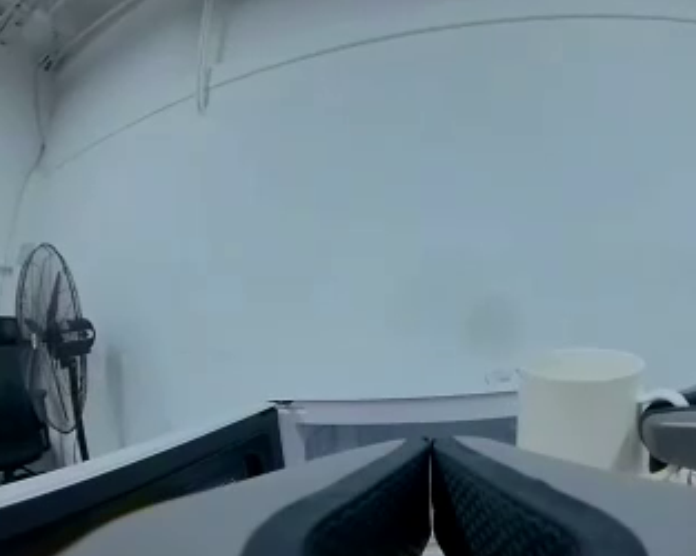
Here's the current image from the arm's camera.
If you measured from the camera, would the spot at (150, 67) or the spot at (492, 123) be closer?
Answer: The spot at (492, 123)
Does the spot at (617, 421) lie farther from the camera than the spot at (379, 481)? Return a boolean.
Answer: True
Length of the straight line joining the spot at (492, 123) and the spot at (577, 207)?
Answer: 38.8 cm
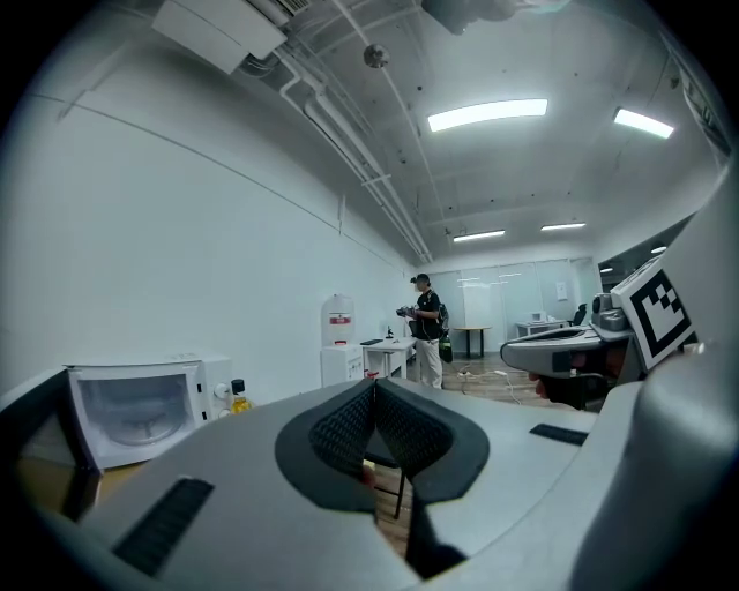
If you measured from the camera, would the spot at (464, 199) or the spot at (383, 324) be closer?
Answer: The spot at (383, 324)
Does the spot at (422, 212) lie farther from the camera than the spot at (360, 187)? Return a boolean.
Answer: True
Length of the straight line joining the spot at (442, 268) and the spot at (383, 324)?
Answer: 308.3 cm
